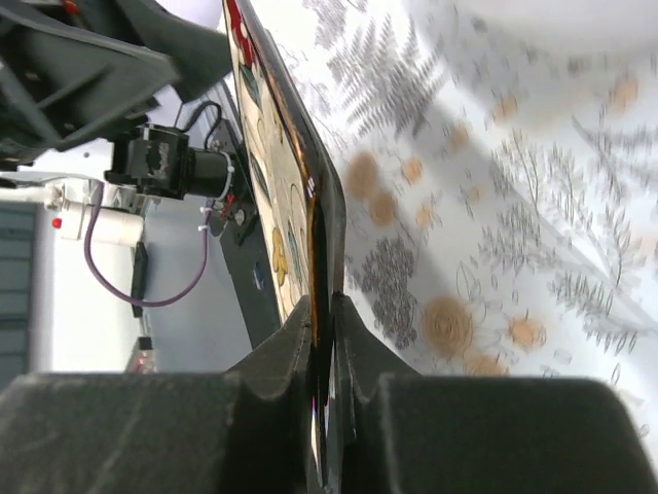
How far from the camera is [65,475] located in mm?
29

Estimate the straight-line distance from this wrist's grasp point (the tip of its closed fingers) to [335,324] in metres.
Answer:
0.037

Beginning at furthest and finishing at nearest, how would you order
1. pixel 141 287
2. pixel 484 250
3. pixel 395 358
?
pixel 141 287
pixel 484 250
pixel 395 358

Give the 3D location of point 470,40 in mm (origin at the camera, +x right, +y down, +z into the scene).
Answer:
(95, -142, 270)

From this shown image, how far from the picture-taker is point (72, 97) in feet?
0.747

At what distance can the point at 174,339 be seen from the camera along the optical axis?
0.716 meters

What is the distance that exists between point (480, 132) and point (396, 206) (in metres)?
0.082

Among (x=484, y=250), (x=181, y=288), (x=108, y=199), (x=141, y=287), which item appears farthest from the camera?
(x=108, y=199)

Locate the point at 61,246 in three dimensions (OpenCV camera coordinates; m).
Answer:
(-1.614, -0.030, 2.406)

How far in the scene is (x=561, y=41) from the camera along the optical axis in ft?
0.729

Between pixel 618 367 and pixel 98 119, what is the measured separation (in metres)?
0.303

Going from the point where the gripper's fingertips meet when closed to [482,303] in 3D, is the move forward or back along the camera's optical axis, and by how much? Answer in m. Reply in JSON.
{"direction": "forward", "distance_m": 0.101}

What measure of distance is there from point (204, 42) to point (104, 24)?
0.069 m

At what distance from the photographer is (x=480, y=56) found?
0.263 metres

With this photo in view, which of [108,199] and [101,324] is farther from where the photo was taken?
[101,324]

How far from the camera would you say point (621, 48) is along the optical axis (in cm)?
20.0

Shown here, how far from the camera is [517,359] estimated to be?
23.1cm

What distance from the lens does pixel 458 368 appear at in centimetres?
26.1

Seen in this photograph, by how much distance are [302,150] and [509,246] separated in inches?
6.78

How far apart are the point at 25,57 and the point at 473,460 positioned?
0.944 feet

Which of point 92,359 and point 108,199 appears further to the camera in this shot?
point 92,359

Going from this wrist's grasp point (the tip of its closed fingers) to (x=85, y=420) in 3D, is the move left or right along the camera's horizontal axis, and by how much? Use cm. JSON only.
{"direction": "left", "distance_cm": 1.8}

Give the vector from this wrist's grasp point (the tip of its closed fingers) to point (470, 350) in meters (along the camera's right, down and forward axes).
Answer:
(0.091, 0.043, 0.105)

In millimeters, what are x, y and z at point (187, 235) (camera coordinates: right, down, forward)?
(-244, -28, 695)

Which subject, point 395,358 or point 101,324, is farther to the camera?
point 101,324

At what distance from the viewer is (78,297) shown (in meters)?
2.224

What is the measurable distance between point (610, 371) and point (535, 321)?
4.2 centimetres
